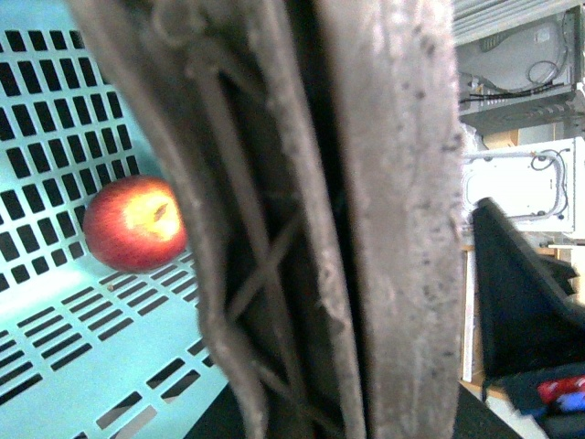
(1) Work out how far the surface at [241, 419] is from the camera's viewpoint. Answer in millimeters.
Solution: 58
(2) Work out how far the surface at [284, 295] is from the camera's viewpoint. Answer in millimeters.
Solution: 57
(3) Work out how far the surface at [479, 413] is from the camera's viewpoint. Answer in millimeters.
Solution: 60
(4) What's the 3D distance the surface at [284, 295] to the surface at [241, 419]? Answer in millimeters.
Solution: 21
